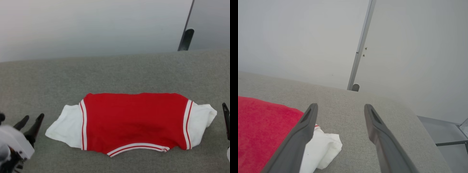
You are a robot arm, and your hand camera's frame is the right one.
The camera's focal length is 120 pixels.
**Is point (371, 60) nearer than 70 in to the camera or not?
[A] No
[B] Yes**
B

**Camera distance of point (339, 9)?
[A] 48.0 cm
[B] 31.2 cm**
A

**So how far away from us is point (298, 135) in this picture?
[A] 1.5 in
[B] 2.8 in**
B

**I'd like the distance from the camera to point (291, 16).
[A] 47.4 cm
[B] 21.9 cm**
A

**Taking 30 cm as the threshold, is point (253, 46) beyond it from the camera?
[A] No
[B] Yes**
B

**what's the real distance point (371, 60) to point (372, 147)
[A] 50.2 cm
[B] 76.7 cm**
A

